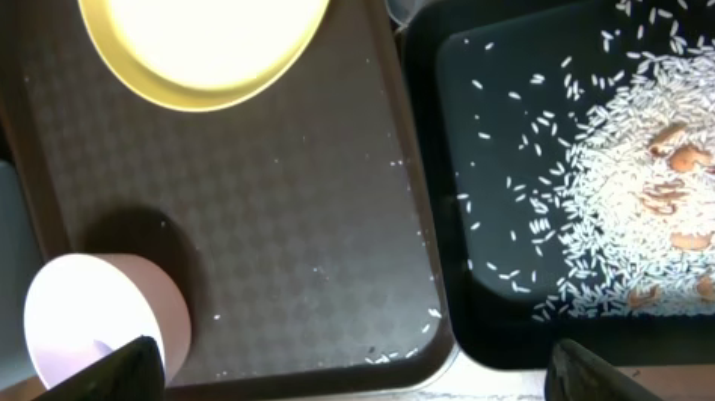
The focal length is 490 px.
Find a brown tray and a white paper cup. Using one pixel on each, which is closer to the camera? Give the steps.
Brown tray: pixel (264, 195), depth: about 31.8 cm
White paper cup: pixel (106, 300), depth: about 36.1 cm
Compare the depths: 31.8 < 36.1
Closer: brown tray
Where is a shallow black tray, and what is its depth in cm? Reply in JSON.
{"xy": [539, 14], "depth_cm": 25.2}
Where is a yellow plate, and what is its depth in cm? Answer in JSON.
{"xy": [204, 3], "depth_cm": 31.2}
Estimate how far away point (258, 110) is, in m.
0.311
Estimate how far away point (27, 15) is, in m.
0.362
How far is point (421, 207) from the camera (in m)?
0.286
